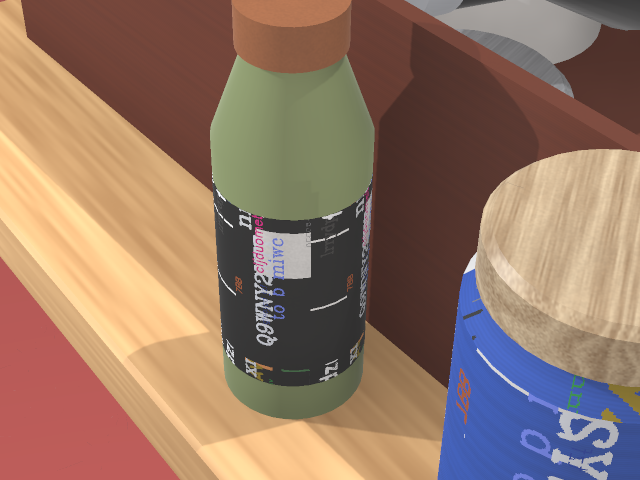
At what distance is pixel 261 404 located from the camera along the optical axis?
0.366m

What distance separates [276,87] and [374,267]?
0.100 metres

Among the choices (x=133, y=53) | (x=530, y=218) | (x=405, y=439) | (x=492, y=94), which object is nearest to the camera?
(x=530, y=218)

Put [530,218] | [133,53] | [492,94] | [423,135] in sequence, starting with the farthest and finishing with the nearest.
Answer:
[133,53], [423,135], [492,94], [530,218]

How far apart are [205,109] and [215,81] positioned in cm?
1.7

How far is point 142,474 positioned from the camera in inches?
55.20

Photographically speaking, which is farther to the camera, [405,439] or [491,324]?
[405,439]

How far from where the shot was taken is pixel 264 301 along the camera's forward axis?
0.336m

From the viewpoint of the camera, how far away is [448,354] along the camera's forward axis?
36.8 centimetres

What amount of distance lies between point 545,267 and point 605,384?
0.93 inches

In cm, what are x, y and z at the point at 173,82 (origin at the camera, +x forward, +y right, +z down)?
(44.0, -5.4, -5.8)

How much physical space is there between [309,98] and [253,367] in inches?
3.73

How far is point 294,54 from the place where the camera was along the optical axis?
0.954 feet

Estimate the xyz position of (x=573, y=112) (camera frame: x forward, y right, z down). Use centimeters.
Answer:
(28.4, 6.0, -3.0)

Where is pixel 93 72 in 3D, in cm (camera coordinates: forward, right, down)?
(49.4, -9.4, -7.0)

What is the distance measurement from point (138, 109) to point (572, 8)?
0.565ft

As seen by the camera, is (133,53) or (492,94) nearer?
(492,94)

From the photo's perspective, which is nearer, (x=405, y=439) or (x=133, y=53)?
(x=405, y=439)

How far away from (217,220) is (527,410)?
0.136 metres

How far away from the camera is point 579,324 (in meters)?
0.207

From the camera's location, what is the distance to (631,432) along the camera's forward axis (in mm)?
216

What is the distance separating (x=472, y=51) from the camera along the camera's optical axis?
304 millimetres

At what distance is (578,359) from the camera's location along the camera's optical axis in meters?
0.211
